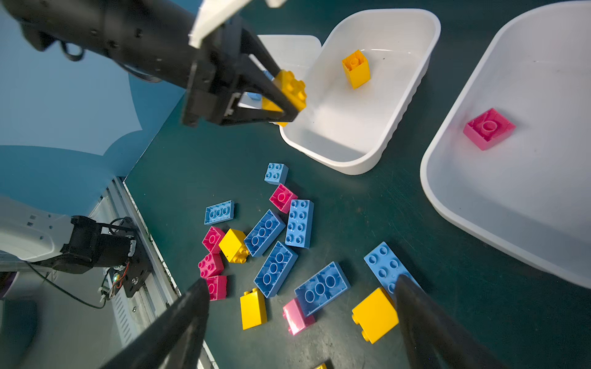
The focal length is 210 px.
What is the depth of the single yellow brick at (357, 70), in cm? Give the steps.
Actual span ≈ 5.1 cm
Opposite edges: (348, 56), (365, 82)
Span in the image = sqrt((365 - 348)^2 + (82 - 56)^2) = 31 px
Distance = focal length * actual span / span in the image = 210 * 5.1 / 31 = 34.5 cm
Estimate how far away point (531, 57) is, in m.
0.253
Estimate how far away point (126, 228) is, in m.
0.490
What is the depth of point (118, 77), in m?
0.580
